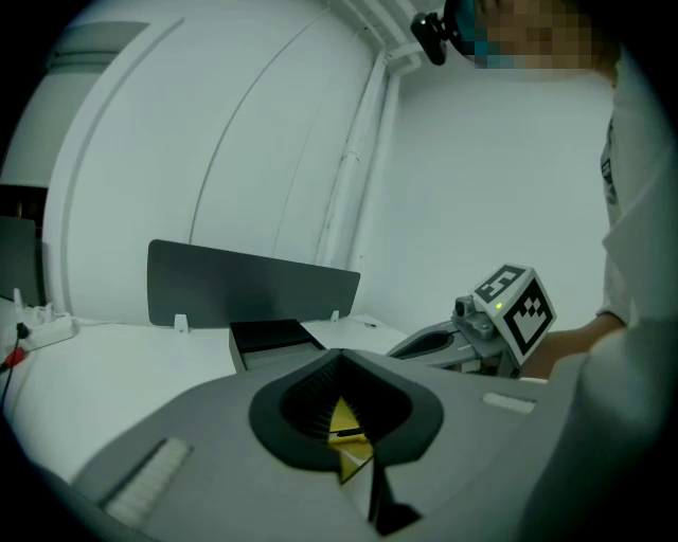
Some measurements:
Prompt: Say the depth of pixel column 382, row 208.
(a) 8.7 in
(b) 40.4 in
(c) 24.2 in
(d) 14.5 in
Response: b

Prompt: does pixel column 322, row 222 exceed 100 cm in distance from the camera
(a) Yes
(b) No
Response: b

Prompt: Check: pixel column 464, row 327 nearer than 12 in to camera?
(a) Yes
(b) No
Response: a

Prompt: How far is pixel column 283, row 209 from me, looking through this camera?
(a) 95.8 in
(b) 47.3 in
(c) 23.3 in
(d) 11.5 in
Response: c

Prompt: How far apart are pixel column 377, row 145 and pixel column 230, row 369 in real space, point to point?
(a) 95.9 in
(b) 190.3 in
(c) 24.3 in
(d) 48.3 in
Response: d

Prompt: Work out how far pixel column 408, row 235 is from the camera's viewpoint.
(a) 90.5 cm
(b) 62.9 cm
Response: a

